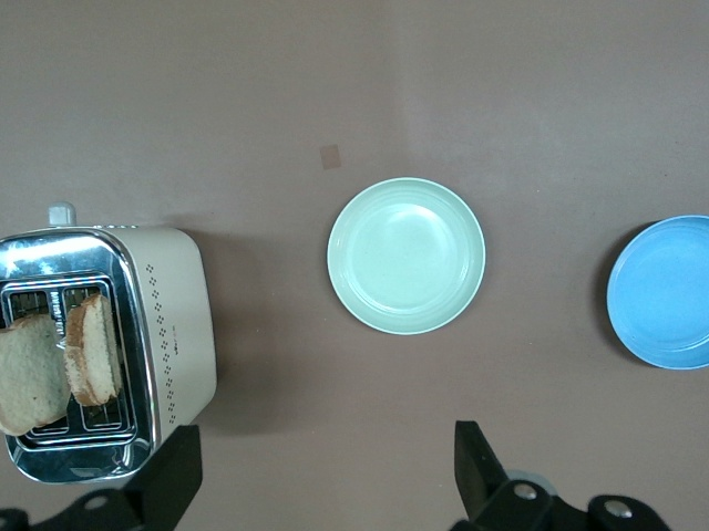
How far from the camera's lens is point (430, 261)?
0.56m

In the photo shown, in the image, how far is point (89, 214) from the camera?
0.57 metres

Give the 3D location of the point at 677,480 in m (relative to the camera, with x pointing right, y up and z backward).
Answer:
(0.439, -0.290, -0.586)

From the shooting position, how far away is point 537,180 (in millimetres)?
553

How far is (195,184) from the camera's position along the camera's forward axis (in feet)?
1.86

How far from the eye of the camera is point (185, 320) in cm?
48.7

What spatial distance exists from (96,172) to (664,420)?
32.86 inches

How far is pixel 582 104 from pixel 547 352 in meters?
0.33

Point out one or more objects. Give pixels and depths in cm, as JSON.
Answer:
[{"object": "slices", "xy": [94, 350], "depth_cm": 37.6}, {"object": "mint-green plate", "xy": [407, 256], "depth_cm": 56.0}, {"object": "toaster", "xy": [171, 321], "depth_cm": 45.6}]

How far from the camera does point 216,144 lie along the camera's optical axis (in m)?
0.56

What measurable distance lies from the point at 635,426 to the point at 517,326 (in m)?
0.21

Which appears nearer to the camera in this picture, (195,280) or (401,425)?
(195,280)

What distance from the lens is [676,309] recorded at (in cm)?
55.4

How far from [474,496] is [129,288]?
37.4 centimetres

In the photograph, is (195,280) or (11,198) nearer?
(195,280)

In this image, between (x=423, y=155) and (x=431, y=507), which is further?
(x=431, y=507)

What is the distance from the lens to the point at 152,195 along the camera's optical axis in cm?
56.9

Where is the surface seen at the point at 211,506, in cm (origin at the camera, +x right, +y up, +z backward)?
(-21.0, -33.9, -61.0)
